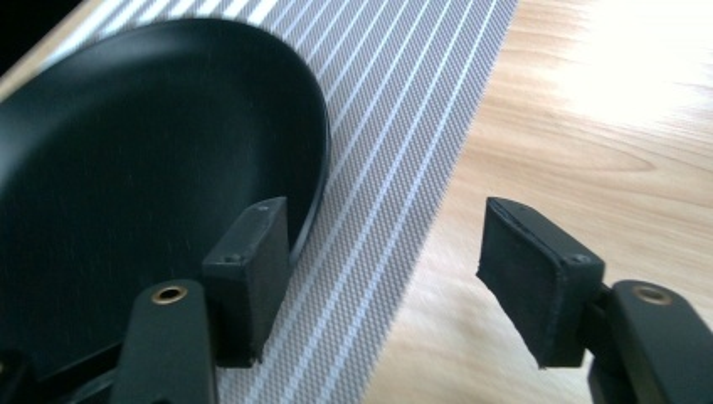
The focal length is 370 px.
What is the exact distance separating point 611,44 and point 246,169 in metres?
0.192

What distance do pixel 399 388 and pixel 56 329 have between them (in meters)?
0.149

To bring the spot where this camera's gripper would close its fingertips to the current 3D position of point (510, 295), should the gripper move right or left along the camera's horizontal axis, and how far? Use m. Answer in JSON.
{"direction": "right", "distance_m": 0.029}

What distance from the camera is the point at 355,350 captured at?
0.139 metres

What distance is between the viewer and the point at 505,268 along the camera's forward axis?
90 millimetres

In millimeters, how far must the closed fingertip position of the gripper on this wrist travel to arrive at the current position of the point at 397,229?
47

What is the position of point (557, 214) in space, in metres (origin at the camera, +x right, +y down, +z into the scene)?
(0.082, 0.005, 0.148)

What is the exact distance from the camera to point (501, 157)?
16.5 centimetres

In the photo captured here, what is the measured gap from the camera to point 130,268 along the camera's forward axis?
168mm

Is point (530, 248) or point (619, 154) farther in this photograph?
point (619, 154)

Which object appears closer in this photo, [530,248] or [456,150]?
[530,248]

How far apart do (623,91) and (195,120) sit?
0.213 m

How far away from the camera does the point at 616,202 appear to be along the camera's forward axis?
5.75 inches

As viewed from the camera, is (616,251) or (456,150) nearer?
(616,251)

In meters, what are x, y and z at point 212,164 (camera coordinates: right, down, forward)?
(-0.072, -0.019, 0.184)

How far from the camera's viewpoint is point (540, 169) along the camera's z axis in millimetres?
159

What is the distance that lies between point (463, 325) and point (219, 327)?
0.096 m

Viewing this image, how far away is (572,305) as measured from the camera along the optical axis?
0.072 m

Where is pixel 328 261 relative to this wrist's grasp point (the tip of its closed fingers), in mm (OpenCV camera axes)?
(-20, 19, 44)

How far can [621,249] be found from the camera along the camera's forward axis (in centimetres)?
13.8

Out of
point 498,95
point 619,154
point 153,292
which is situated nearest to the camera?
point 153,292

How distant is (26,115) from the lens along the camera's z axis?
207 millimetres

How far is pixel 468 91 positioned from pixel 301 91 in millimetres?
83

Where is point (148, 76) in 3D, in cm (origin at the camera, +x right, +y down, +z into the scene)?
(-12.2, -7.4, 21.4)

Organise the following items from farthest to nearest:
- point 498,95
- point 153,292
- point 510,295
point 498,95
point 510,295
point 153,292

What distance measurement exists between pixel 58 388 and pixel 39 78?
0.221m

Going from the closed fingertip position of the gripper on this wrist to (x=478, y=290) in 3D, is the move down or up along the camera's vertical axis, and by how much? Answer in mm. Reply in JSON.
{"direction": "down", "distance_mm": 28}
